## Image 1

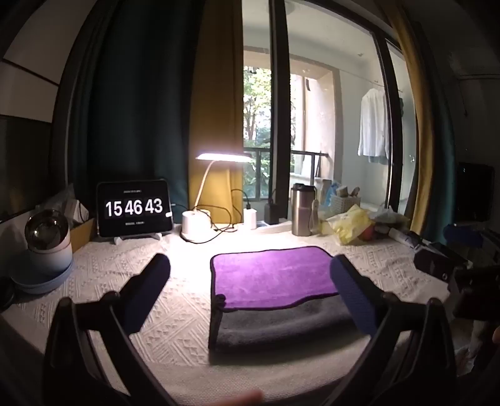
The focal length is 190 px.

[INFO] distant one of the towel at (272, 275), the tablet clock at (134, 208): The tablet clock
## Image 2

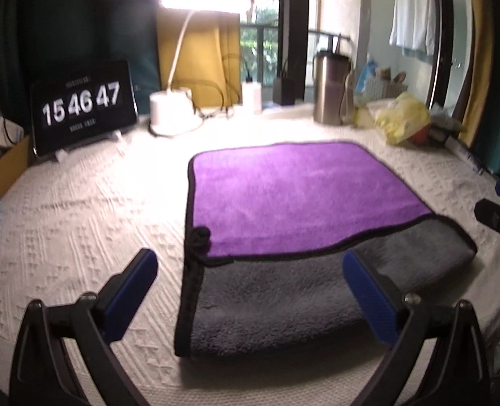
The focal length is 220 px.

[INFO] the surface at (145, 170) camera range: 29.2 cm
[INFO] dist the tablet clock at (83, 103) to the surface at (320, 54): 50.5 cm
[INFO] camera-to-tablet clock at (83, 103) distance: 33.4 cm
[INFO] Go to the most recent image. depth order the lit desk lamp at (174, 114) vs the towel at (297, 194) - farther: The lit desk lamp
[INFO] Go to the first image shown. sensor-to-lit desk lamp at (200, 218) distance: 57.4 cm
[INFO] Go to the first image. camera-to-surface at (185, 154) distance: 59.3 cm
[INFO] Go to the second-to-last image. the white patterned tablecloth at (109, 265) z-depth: 34.1 cm
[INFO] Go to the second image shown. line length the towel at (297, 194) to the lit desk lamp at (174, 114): 30.7 cm
